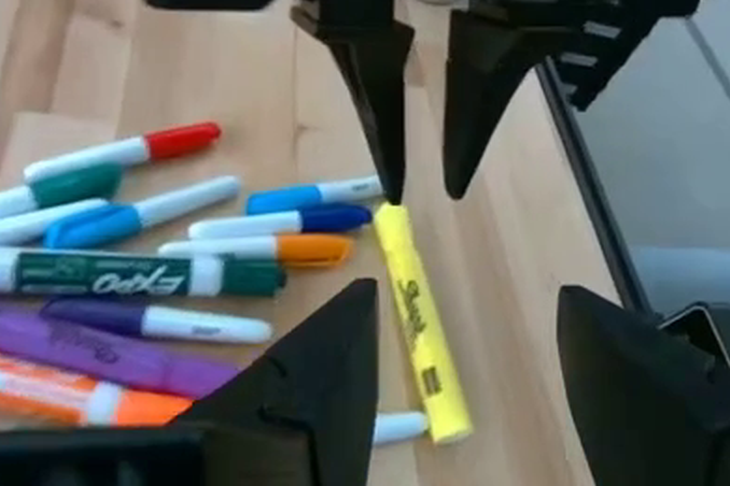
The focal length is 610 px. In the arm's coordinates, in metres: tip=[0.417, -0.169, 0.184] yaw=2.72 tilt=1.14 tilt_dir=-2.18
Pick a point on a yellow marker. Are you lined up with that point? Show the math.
Yellow marker: at (439, 385)
Where the gripper would land, going straight down: below the picture
Offset right in the picture ≈ 0.053 m
Offset up in the picture ≈ 0.061 m
Picture right, in the arm's axes = (cos(yaw), sin(yaw)) = (cos(2.72), sin(2.72)) = (-0.912, 0.409)
Picture up, in the arm's axes = (-sin(yaw), cos(yaw)) = (-0.409, -0.912)
Move = offset right * picture right + offset up * picture up = 0.053 * (-0.912, 0.409) + 0.061 * (-0.409, -0.912) = (-0.073, -0.034) m
Goal = tip + move = (0.417, -0.169) + (-0.073, -0.034) = (0.344, -0.203) m
Distance to move = sqrt((-0.073)^2 + (-0.034)^2) = 0.081 m
Lined up (within 0.02 m)? 0.081 >= 0.02, so no
